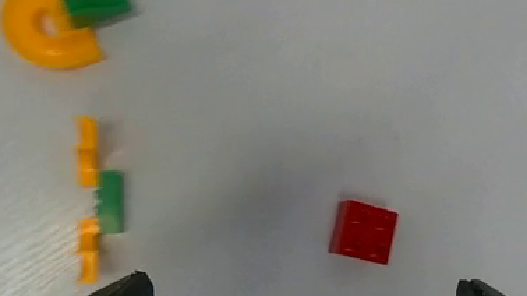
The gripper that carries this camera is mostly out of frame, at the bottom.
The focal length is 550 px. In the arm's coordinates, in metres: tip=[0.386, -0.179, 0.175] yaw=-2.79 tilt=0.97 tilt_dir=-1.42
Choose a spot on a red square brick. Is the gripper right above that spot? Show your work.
Red square brick: at (364, 231)
Going straight down, the gripper lands at: (234, 271)
Error right in the image ≈ 0.071 m
Error up in the image ≈ 0.024 m
Image right, in the arm's axes = (cos(yaw), sin(yaw)) = (cos(-2.79), sin(-2.79)) = (-0.939, -0.344)
Image up, in the arm's axes = (-sin(yaw), cos(yaw)) = (0.344, -0.939)
Move = error right · image right + error up · image up = 0.071 · (-0.939, -0.344) + 0.024 · (0.344, -0.939) = (-0.058, -0.047) m
New position = tip + move = (0.386, -0.179) + (-0.058, -0.047) = (0.328, -0.226) m
Distance to move = √((-0.058)² + (-0.047)²) = 0.075 m
Lined up (within 0.02 m)? 0.075 ≥ 0.02, so no
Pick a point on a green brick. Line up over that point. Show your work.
Green brick: at (95, 2)
Going straight down, the gripper lands at: (234, 271)
Error right in the image ≈ -0.075 m
Error up in the image ≈ 0.134 m
Image right, in the arm's axes = (cos(yaw), sin(yaw)) = (cos(-2.79), sin(-2.79)) = (-0.939, -0.344)
Image up, in the arm's axes = (-sin(yaw), cos(yaw)) = (0.344, -0.939)
Move = error right · image right + error up · image up = -0.075 · (-0.939, -0.344) + 0.134 · (0.344, -0.939) = (0.117, -0.100) m
New position = tip + move = (0.386, -0.179) + (0.117, -0.100) = (0.503, -0.279) m
Distance to move = √(0.117² + (-0.100)²) = 0.154 m
Lined up before the move (within 0.02 m)? 0.154 ≥ 0.02, so no
